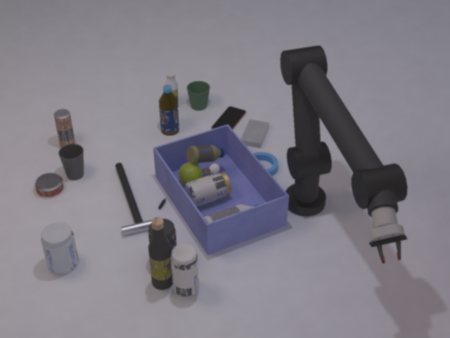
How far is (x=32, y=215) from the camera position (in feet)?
6.96

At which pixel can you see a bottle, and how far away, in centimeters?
(169, 112), 235.3 centimeters

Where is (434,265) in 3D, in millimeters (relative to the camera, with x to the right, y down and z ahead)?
(583, 270, 1968)

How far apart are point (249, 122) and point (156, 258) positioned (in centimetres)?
77.9

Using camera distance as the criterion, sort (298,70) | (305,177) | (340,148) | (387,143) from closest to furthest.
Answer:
(340,148)
(298,70)
(305,177)
(387,143)

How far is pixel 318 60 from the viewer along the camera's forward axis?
1.91 m

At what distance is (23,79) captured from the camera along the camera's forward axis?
2.68 metres

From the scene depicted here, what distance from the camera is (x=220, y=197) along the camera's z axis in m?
2.14

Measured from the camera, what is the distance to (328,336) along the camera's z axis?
178.8 centimetres

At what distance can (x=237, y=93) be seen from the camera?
8.575ft

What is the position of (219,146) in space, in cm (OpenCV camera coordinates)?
(-1.9, -7.2, 230.1)

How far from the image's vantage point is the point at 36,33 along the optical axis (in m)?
2.95

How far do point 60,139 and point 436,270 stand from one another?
125.5 centimetres

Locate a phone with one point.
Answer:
[230,117]

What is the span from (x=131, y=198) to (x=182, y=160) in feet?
0.74

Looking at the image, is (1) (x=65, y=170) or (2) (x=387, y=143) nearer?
(1) (x=65, y=170)

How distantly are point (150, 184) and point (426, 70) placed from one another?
1211 mm

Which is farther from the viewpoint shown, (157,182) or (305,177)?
(157,182)

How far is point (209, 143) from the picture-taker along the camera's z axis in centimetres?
227.2
